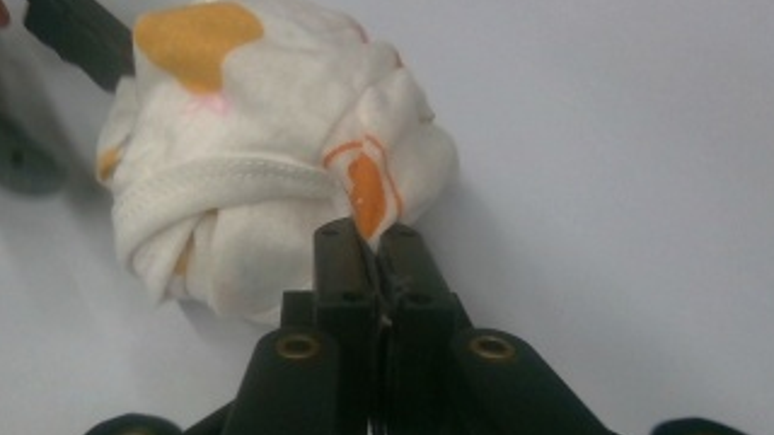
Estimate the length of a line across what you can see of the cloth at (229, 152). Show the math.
Physical span ≈ 6.8 cm
Endpoints: (117, 233), (380, 44)
Span in the image = √((380 - 117)² + (233 - 44)²) = 324 px
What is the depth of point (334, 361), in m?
0.069
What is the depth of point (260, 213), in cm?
9.8
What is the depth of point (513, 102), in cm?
19.0
